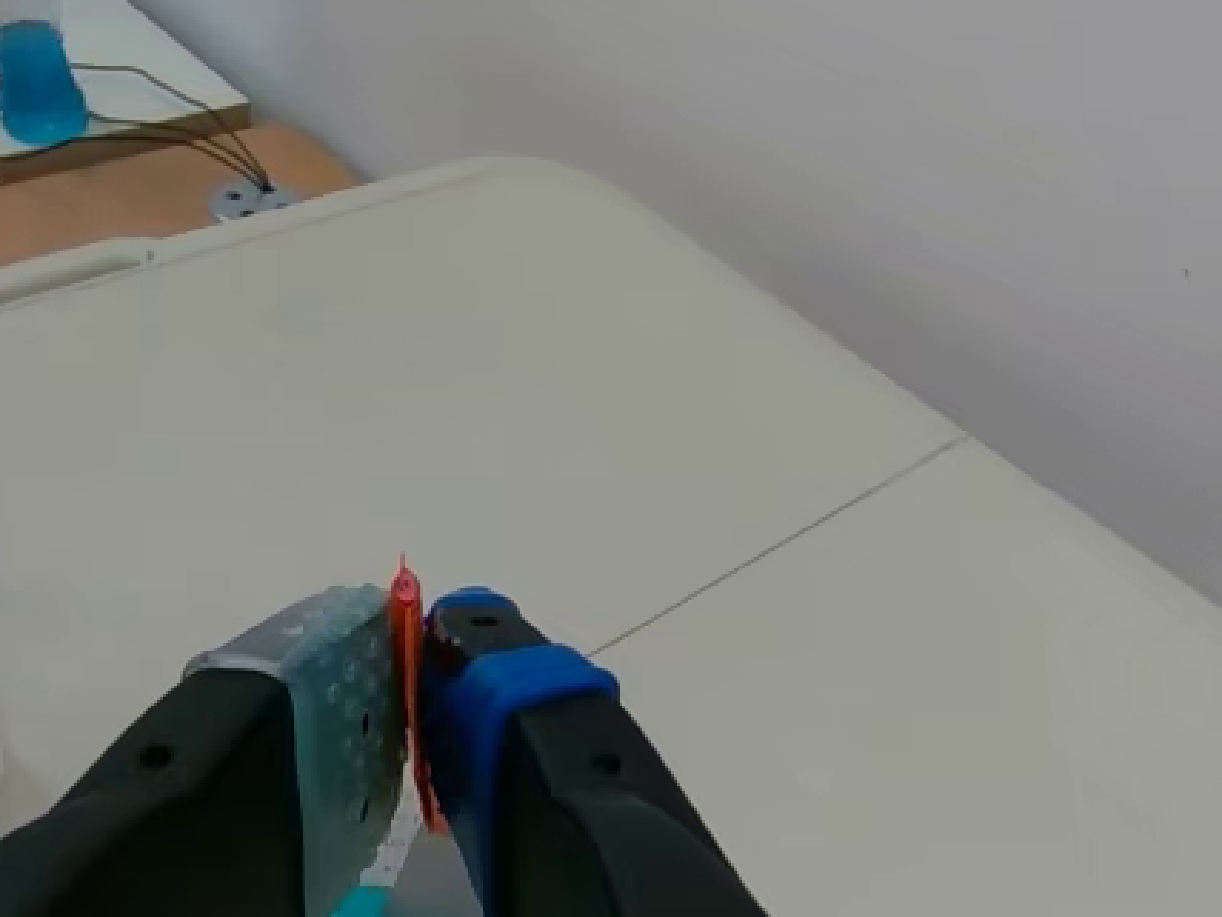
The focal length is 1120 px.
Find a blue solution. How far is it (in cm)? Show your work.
Pixel: (38, 98)
Opposite edges: (41, 21), (41, 144)
Size in pixels = 144 - 21 = 123 px
Real size ≈ 9.1 cm
Distance = focal length · real size / size in pixels = 1120 · 9.1 / 123 = 82.9 cm
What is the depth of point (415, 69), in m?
0.822
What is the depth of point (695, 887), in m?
0.073
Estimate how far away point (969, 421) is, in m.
0.597
